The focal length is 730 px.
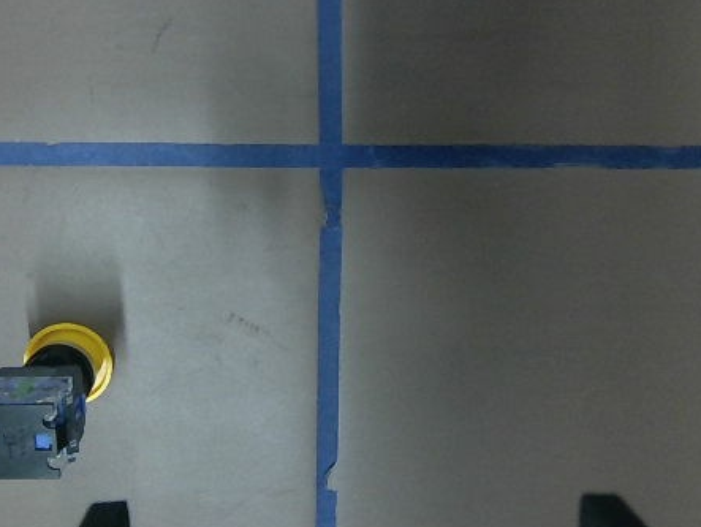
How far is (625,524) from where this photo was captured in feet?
0.442

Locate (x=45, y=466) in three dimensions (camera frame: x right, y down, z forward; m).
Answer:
(-0.105, 0.070, 0.247)

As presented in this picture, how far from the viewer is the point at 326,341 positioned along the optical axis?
328 millimetres

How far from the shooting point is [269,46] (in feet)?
0.968

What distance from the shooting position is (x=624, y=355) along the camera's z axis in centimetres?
34.4

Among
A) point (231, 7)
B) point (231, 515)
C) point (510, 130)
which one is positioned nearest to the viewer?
point (231, 7)

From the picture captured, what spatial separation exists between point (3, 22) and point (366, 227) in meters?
0.170

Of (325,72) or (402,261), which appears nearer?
(325,72)

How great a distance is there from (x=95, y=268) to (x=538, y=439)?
21.6 centimetres

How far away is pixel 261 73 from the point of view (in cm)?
29.7

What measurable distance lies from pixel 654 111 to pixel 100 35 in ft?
0.758

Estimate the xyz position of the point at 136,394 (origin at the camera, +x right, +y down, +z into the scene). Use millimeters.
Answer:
(-96, 59, 325)

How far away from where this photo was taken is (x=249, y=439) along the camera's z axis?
0.336m

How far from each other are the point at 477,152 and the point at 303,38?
0.087 m

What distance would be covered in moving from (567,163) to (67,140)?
0.210 m

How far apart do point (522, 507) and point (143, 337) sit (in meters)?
0.195

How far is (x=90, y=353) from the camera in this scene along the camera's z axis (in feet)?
0.997

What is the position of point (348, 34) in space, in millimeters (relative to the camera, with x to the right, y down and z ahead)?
(-1, -93, 297)

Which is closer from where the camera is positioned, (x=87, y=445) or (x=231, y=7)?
(x=231, y=7)

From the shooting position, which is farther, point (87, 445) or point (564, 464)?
point (564, 464)

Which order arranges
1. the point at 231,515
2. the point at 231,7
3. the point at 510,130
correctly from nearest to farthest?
the point at 231,7 → the point at 510,130 → the point at 231,515

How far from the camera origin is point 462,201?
319 mm

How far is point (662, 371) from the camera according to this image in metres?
0.347
